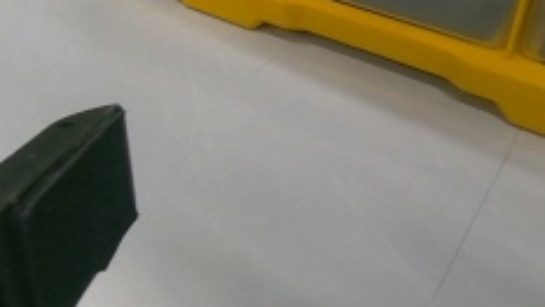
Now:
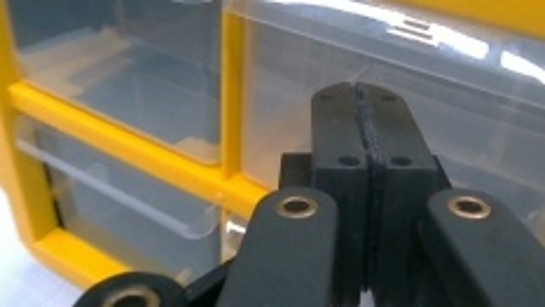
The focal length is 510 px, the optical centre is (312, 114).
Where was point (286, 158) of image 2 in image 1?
out of view
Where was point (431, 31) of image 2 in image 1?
out of view
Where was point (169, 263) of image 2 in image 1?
out of view
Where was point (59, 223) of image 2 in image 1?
out of view
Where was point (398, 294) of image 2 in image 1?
out of view
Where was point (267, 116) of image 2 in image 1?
out of view
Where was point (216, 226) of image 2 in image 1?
out of view
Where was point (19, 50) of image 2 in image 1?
out of view
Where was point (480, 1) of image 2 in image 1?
out of view
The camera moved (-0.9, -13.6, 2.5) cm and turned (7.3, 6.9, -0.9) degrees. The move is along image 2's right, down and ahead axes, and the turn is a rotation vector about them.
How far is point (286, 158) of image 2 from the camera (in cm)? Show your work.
In image 1: out of view, so can't triangulate
Depth by eye ≈ 10.2 cm
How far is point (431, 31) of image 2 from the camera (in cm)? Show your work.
In image 1: out of view, so can't triangulate
Depth by eye ≈ 12.5 cm
